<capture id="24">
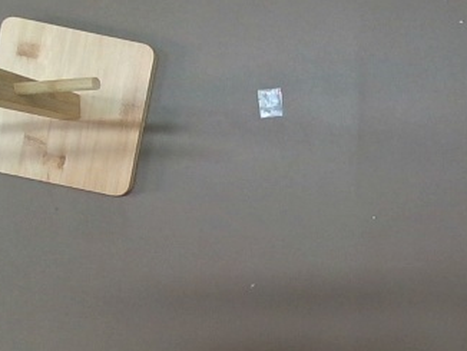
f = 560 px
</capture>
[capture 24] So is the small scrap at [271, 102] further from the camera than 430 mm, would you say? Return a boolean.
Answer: true
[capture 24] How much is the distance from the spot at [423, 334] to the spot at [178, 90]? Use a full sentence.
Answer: The Euclidean distance from the spot at [423, 334] to the spot at [178, 90] measures 366 mm.
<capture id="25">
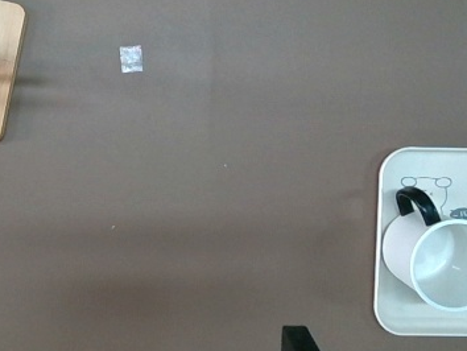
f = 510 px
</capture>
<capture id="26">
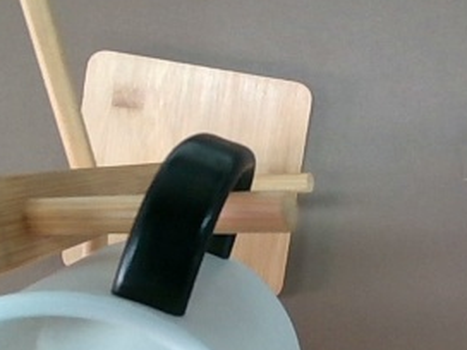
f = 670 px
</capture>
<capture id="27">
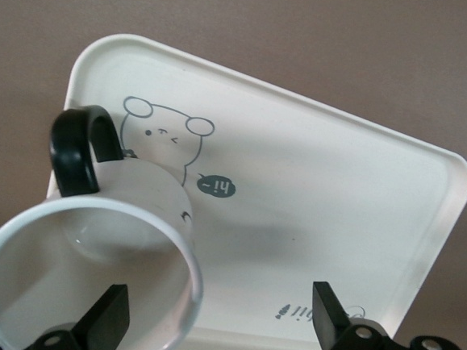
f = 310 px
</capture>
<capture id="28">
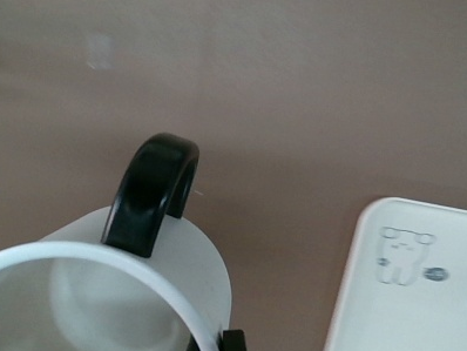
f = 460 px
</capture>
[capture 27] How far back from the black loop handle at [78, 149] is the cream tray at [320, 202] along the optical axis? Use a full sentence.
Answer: The cream tray at [320, 202] sits deeper in the scene than the black loop handle at [78, 149], by 108 mm.
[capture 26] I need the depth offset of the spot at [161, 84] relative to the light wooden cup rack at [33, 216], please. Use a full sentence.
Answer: Behind the light wooden cup rack at [33, 216], at a greater camera distance, sits the spot at [161, 84], by 299 mm.
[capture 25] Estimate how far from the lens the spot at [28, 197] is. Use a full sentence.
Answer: From the lens, the spot at [28, 197] is about 563 mm away.
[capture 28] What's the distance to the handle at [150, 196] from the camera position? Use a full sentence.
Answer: The estimated depth of the handle at [150, 196] from the camera is 135 mm.
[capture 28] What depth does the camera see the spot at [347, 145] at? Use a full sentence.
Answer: The camera sees the spot at [347, 145] at a depth of 454 mm.
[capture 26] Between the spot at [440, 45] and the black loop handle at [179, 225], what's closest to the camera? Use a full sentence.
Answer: Of the black loop handle at [179, 225] and the spot at [440, 45], the one nearer the lens is the black loop handle at [179, 225].
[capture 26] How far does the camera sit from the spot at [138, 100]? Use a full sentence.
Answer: The distance from the camera to the spot at [138, 100] is 490 mm.
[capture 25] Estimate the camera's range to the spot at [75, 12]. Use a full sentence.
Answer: The estimated depth of the spot at [75, 12] from the camera is 550 mm.
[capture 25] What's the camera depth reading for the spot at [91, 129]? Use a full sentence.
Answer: The z-distance from the camera to the spot at [91, 129] is 566 mm.
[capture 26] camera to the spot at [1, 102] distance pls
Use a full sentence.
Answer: The depth at the spot at [1, 102] is 510 mm.
